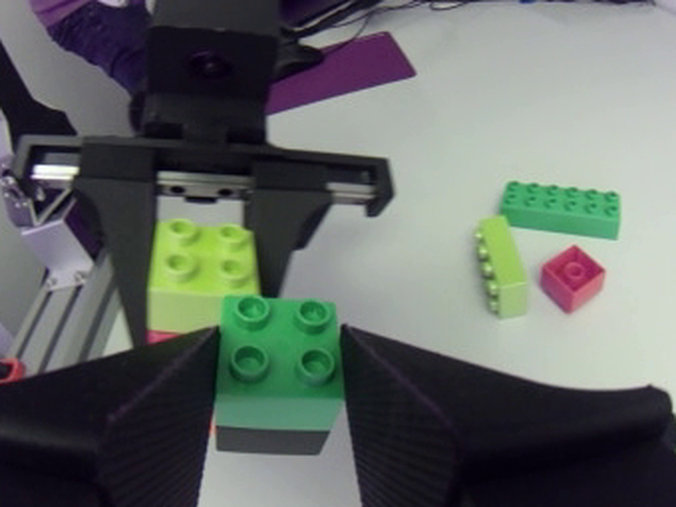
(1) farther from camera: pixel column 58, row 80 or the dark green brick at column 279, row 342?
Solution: pixel column 58, row 80
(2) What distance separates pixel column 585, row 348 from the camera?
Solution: 9.5 in
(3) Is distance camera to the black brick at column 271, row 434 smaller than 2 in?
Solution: no
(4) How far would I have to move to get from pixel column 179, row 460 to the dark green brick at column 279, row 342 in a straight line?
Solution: 1.8 in
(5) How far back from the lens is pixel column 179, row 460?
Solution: 2.9 in
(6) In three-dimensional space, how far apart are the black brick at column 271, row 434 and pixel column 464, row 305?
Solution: 7.9 in
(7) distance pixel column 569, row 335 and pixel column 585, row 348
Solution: 0.6 in
